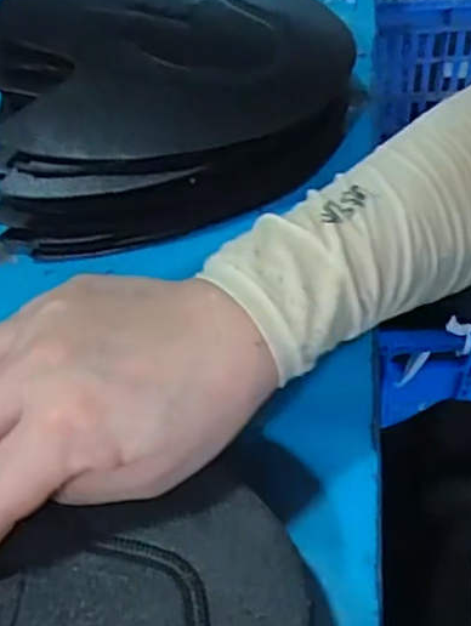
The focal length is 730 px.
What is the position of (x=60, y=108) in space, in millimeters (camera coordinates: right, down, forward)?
(-87, -102, 368)

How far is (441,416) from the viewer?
476 mm

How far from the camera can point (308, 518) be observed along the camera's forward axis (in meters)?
0.304

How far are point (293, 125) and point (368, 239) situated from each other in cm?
12.3

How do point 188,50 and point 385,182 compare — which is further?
point 188,50

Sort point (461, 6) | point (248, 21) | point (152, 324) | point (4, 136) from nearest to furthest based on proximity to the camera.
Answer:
1. point (152, 324)
2. point (4, 136)
3. point (248, 21)
4. point (461, 6)

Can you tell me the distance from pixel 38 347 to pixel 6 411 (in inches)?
0.92

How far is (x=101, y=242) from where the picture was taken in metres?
0.391

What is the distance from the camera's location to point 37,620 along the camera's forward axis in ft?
0.819

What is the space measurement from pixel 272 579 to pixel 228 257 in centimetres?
11.4

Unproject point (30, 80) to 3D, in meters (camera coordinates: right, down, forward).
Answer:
(-0.106, -0.120, 0.382)

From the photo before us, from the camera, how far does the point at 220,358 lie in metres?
0.249

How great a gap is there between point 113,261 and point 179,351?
0.157 m

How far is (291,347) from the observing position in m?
0.257

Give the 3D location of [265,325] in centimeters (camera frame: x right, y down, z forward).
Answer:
(1.0, 0.4, 25.5)

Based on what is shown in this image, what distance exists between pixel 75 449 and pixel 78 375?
0.024m

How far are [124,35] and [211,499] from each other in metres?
0.250

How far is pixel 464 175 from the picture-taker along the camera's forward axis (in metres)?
0.293

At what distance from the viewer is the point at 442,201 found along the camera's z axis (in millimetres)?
287

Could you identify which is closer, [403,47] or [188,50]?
[188,50]

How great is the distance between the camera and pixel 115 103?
372mm

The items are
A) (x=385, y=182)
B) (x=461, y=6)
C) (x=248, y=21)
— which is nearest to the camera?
(x=385, y=182)

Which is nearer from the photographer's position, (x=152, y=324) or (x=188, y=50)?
(x=152, y=324)
